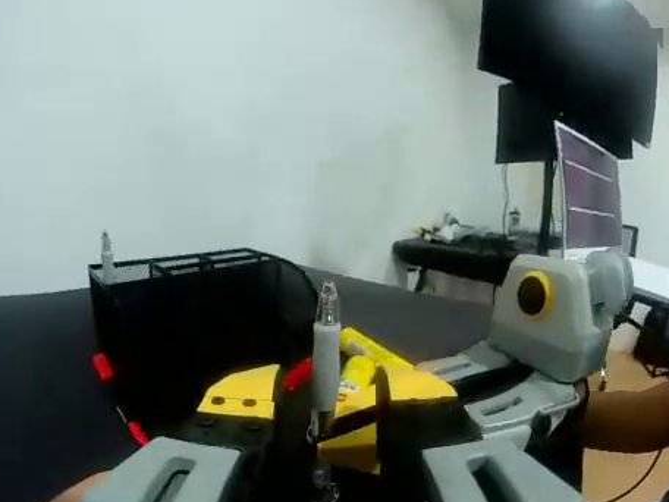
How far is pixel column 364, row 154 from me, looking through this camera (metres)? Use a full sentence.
The camera is separated from pixel column 364, row 154 by 1.033 metres.

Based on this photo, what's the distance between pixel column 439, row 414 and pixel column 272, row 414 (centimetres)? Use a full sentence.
Pixel column 439, row 414 and pixel column 272, row 414 sit about 4.5 centimetres from each other.

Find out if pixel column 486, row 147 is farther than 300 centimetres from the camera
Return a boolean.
false

